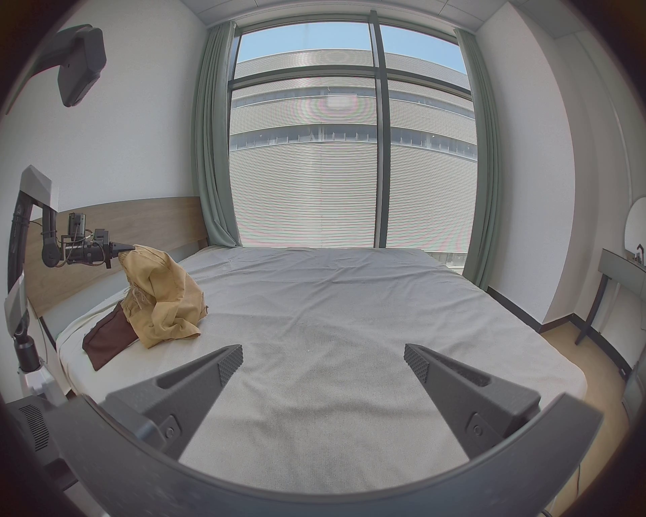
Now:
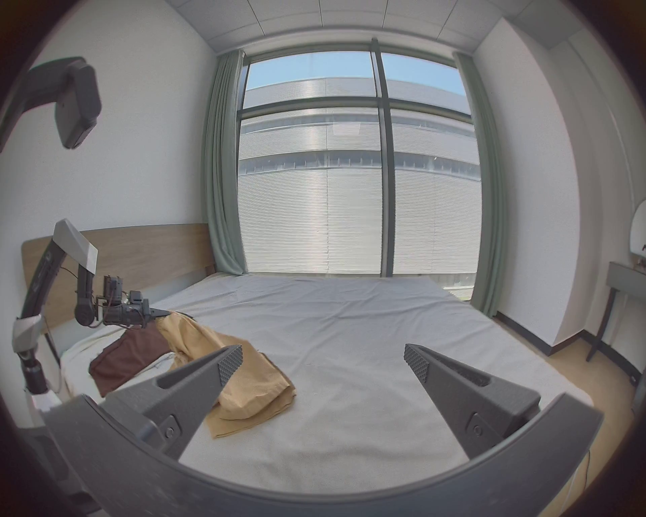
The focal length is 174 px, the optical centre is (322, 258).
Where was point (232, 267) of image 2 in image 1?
[225, 239]
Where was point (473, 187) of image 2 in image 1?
[469, 167]
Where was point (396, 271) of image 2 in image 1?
[389, 245]
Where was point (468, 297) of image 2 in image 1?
[459, 274]
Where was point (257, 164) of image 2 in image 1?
[249, 138]
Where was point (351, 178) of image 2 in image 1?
[345, 152]
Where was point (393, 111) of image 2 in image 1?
[390, 85]
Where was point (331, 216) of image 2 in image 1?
[325, 189]
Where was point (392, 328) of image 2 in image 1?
[385, 294]
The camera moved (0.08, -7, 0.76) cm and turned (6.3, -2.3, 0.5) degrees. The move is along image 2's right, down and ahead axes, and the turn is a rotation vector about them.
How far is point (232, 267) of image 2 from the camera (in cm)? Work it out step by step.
Same point in image 1: (225, 239)
Lens distortion: too large to triangulate
Depth by eye ≈ 145.7 cm
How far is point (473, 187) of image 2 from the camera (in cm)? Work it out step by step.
Same point in image 1: (469, 167)
Lens distortion: too large to triangulate
Depth by eye ≈ 124.9 cm
